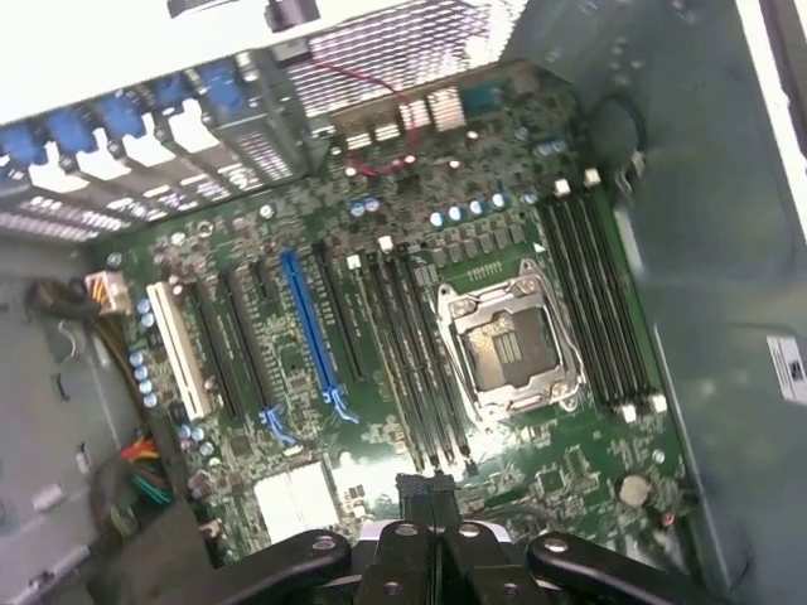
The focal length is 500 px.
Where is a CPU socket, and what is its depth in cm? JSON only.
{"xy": [513, 353], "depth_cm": 31.8}
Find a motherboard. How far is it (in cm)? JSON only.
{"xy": [343, 328], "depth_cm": 30.8}
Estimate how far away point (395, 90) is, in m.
0.27
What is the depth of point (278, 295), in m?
0.31
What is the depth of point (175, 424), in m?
0.31
